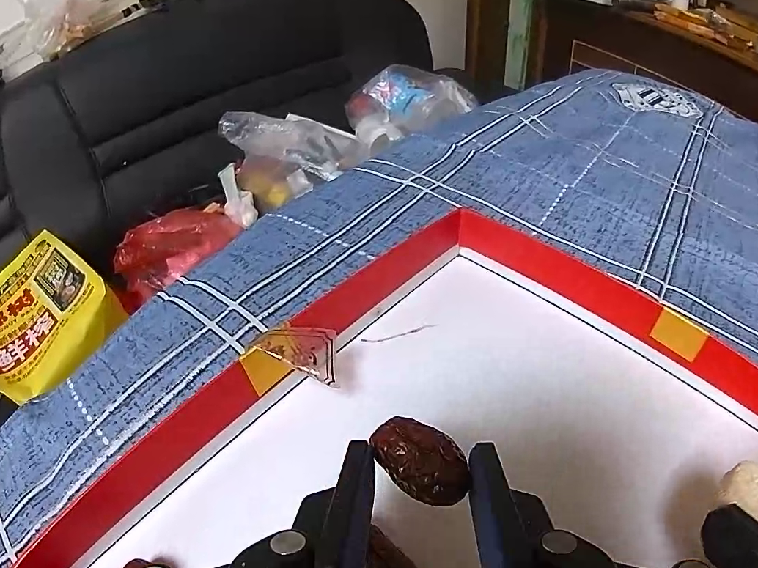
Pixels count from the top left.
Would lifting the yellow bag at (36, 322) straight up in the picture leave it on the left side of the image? Yes
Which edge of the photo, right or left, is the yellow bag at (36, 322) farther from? Right
